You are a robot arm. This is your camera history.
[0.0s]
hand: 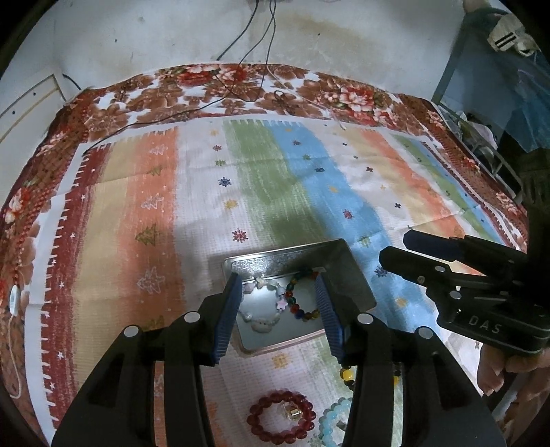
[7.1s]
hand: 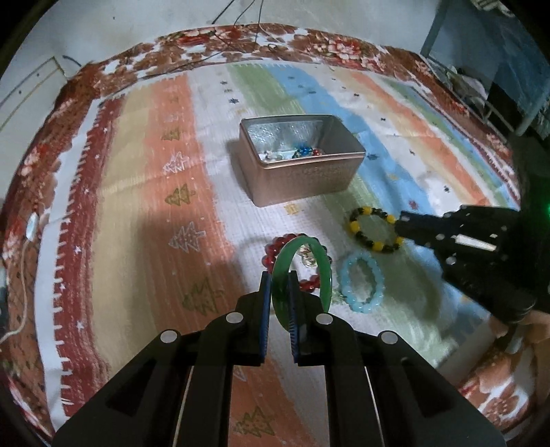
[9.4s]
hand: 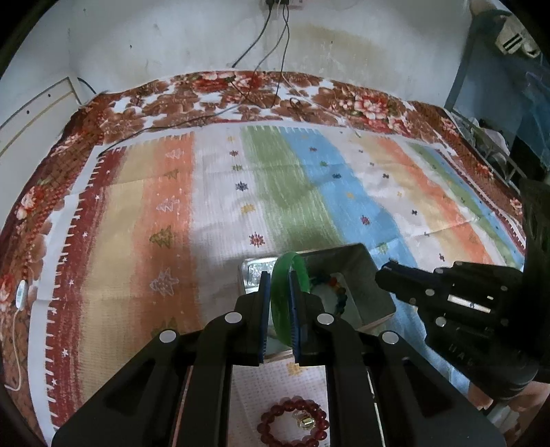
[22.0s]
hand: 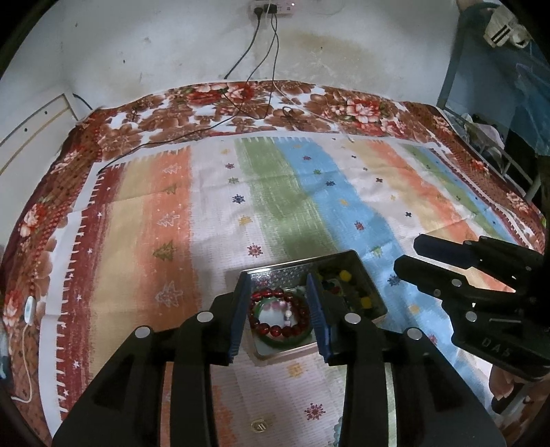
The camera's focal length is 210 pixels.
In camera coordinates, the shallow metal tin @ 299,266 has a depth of 23.2 cm.
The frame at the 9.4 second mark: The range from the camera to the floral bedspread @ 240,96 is 62.6 cm.
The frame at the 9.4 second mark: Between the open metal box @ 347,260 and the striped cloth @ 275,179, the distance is 21.0 cm.
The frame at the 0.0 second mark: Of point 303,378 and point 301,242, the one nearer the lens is point 303,378.
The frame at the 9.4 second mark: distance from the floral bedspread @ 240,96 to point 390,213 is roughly 61.1 cm
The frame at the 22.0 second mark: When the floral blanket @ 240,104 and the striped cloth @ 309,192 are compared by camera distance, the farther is the floral blanket.
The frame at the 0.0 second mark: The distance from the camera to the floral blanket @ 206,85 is 59.3 cm.
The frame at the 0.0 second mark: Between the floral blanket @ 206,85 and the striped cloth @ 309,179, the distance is 55.1 cm.
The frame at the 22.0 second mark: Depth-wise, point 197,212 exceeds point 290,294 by 9.1 cm.
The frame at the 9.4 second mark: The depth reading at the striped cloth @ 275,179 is 38.3 cm.
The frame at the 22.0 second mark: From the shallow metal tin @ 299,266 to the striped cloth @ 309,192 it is 21.0 cm.
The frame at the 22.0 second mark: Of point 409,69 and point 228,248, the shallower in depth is point 228,248.
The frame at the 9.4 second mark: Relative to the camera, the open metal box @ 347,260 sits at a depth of 24.6 cm.
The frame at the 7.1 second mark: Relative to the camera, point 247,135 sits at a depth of 22.3 cm.
